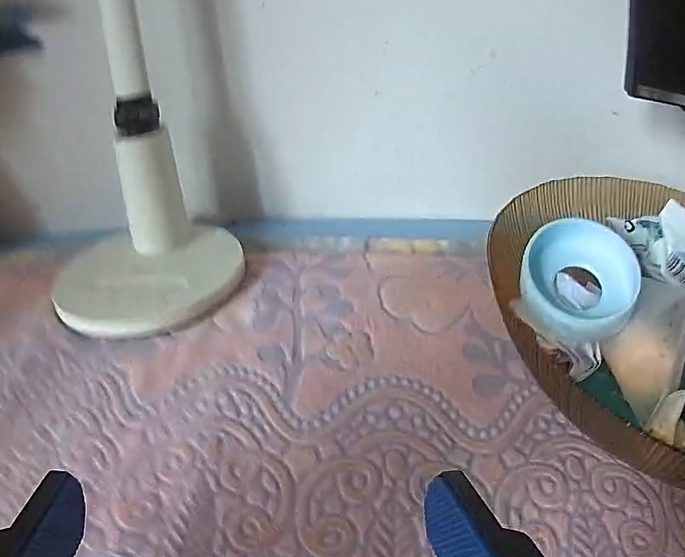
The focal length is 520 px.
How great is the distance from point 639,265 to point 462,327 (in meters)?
0.137

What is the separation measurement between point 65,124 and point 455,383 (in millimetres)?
427

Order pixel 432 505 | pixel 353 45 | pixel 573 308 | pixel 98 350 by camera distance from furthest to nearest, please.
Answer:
pixel 353 45 → pixel 98 350 → pixel 573 308 → pixel 432 505

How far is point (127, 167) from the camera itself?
400 millimetres

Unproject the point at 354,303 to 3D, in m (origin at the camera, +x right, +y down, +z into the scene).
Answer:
(0.009, 0.019, 0.398)

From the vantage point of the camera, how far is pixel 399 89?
43.8 centimetres

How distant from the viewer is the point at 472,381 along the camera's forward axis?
1.073 ft

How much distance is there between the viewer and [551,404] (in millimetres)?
307

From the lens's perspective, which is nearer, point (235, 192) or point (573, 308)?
point (573, 308)

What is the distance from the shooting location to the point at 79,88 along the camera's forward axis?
0.430m

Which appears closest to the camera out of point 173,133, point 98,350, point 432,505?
point 432,505

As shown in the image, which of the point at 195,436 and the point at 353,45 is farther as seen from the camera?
the point at 353,45

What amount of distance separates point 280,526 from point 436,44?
1.256 ft

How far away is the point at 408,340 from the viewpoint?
0.361 meters

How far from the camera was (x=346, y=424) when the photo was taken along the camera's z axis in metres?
0.307

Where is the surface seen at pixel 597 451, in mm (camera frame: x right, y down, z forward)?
(156, 96, 275)

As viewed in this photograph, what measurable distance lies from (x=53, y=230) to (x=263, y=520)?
1.409 feet

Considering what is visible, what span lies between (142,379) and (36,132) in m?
0.300

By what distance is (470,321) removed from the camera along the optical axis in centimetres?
37.2

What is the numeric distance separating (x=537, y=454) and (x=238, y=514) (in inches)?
6.85

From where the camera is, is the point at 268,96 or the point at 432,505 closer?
the point at 432,505

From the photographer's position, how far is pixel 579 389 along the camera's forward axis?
22.9cm

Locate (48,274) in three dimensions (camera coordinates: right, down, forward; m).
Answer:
(-0.297, -0.010, 0.474)
